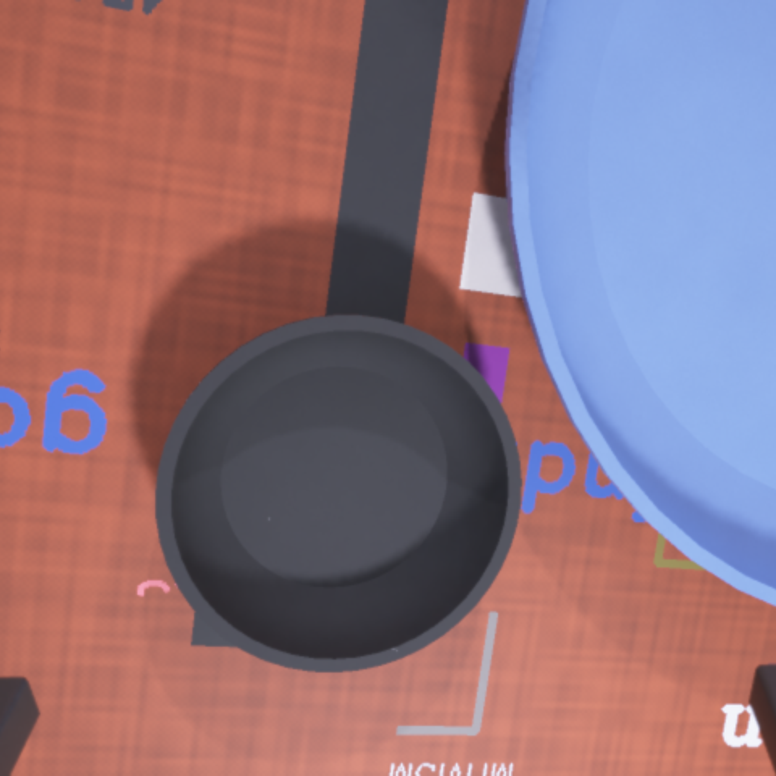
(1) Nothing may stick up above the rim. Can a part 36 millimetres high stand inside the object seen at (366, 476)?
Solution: no
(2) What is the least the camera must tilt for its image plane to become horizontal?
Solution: 13 degrees
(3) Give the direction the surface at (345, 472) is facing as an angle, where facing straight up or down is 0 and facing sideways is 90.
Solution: 0 degrees
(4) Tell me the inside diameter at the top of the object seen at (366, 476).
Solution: 80 millimetres
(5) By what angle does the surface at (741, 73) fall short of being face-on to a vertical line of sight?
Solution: 0 degrees
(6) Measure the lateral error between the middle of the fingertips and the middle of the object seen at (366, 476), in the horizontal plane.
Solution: 7 millimetres
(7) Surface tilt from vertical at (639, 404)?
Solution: 68 degrees
